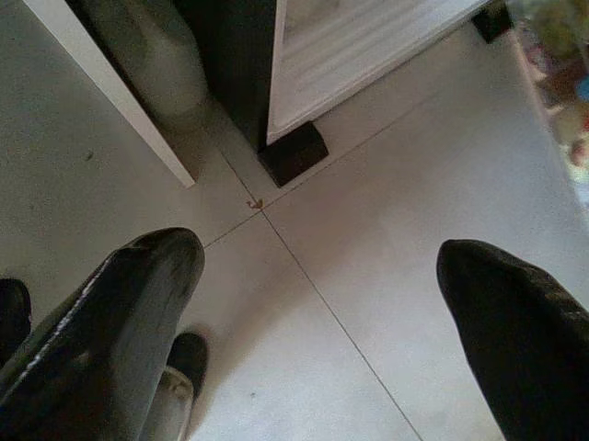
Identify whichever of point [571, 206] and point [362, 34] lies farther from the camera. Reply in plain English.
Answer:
Point [571, 206], it's more distant.
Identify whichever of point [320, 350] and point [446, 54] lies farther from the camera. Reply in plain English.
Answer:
Point [446, 54], it's more distant.
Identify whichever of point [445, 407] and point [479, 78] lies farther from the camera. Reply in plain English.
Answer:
Point [479, 78], it's more distant.
